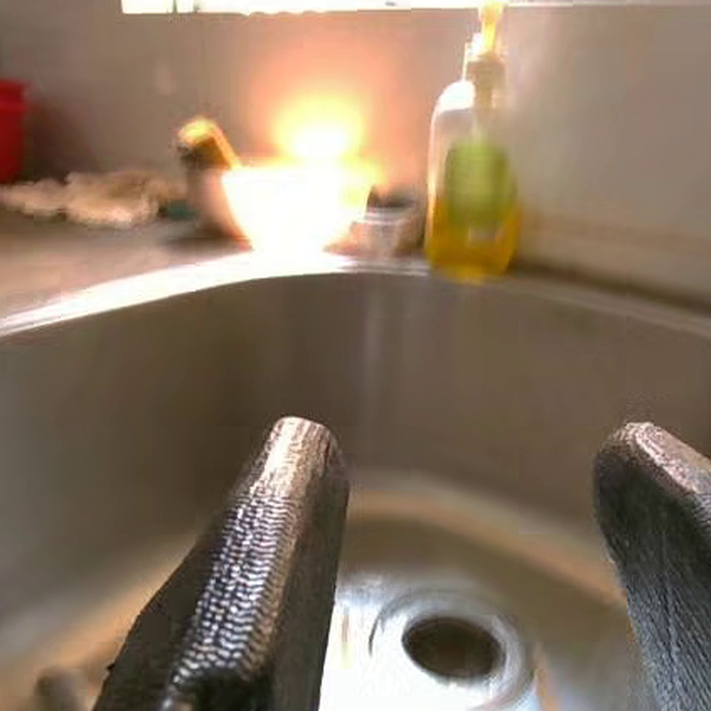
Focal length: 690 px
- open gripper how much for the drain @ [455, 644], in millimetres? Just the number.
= 65
